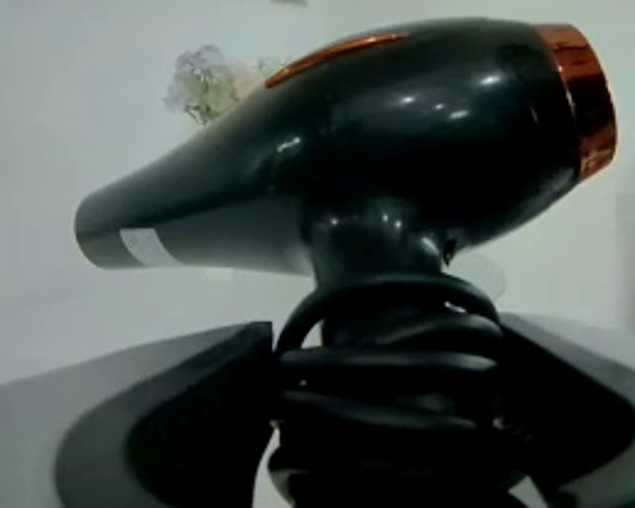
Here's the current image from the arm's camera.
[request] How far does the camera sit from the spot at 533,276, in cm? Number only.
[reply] 112.3
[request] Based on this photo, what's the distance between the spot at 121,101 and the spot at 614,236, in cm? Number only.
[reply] 169.3
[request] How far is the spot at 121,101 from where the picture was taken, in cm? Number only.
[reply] 67.9
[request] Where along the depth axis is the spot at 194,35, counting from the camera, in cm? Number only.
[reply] 66.8
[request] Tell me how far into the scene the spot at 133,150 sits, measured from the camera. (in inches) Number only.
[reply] 28.3
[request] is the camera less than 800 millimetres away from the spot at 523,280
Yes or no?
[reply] no
